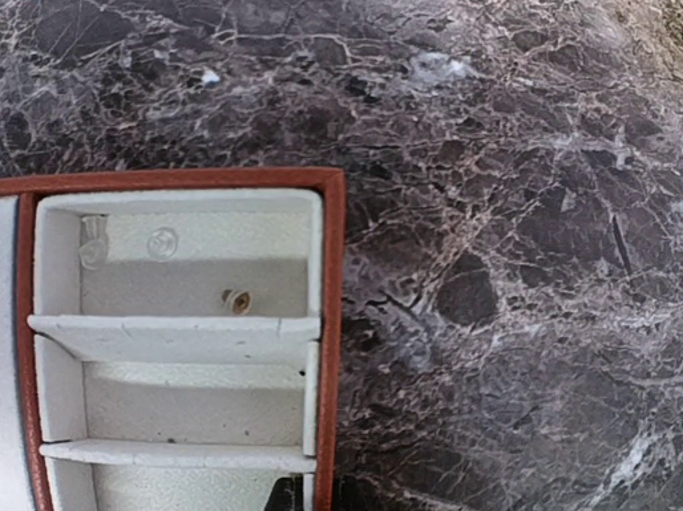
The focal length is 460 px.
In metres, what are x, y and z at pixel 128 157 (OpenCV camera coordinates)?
(-0.049, -0.023, 0.096)

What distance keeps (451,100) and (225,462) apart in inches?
3.73

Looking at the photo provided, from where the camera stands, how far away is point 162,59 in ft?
0.319

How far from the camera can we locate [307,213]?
9.2 centimetres

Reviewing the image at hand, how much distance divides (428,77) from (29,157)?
0.101 meters

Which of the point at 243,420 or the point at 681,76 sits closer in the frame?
the point at 243,420

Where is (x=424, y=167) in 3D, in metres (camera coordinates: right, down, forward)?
(0.019, -0.020, 0.103)

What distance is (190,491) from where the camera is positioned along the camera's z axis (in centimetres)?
9.1

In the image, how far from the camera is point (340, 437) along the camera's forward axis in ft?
0.325

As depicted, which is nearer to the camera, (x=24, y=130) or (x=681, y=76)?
(x=24, y=130)

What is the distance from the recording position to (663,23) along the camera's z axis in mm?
116

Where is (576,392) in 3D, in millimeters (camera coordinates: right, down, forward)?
(62, 36, 106)

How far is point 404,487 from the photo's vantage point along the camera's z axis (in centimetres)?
10.0

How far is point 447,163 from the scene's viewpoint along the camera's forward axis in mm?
104

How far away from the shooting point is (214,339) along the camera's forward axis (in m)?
0.078

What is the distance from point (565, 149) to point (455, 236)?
41mm

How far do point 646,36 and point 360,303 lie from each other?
0.127 metres

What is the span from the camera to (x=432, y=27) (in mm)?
105

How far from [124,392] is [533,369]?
3.84 inches

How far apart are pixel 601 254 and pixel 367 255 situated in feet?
0.210
